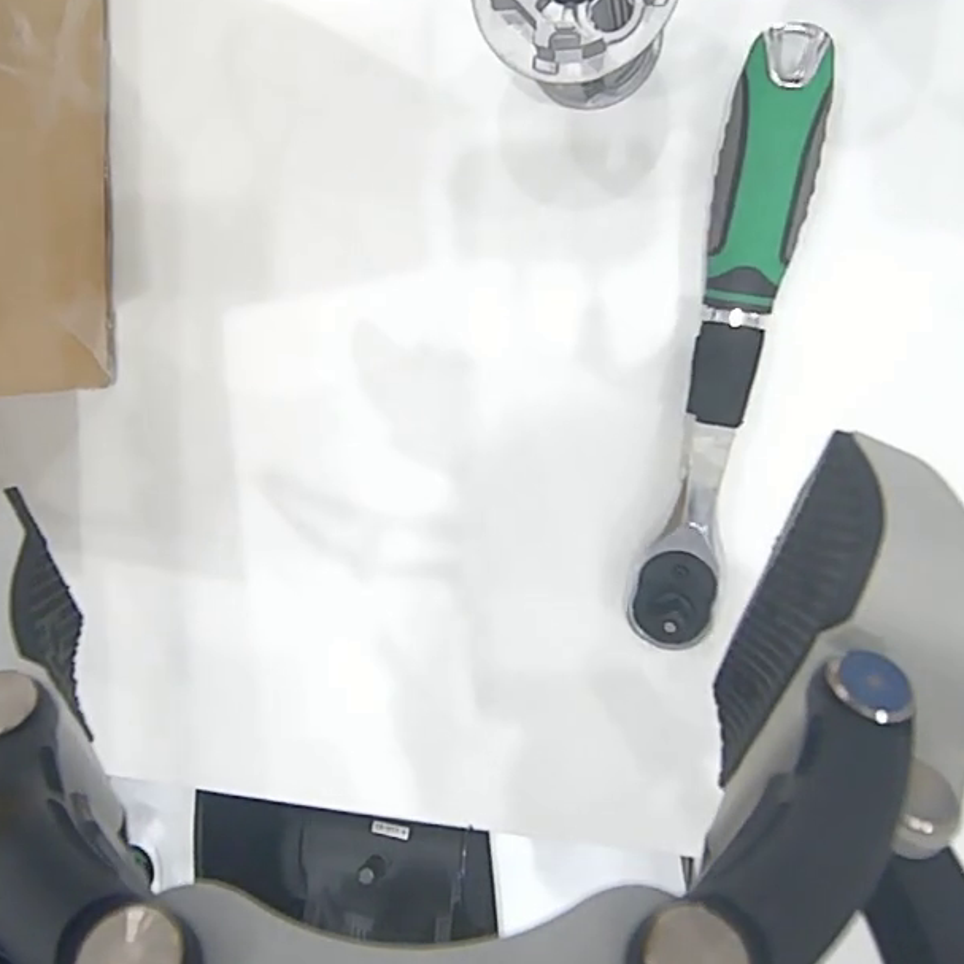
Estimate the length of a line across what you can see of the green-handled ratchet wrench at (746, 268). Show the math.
Physical size ~ 20.7 cm
Edge pixels: (672, 647), (795, 24)
Size in pixels = sqrt((795 - 672)**2 + (647 - 24)**2) = 635 px
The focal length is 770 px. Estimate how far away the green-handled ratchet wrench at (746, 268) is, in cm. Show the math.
Distance from the camera = focal length * physical size / size in pixels = 770 * 20.7 / 635 = 25.1 cm
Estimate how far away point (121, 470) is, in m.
0.35
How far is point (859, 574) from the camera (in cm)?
8.4
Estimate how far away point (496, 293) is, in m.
0.29
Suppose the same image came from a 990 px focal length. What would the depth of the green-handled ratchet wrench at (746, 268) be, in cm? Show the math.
Distance from the camera = focal length * physical size / size in pixels = 990 * 20.7 / 635 = 32.3 cm
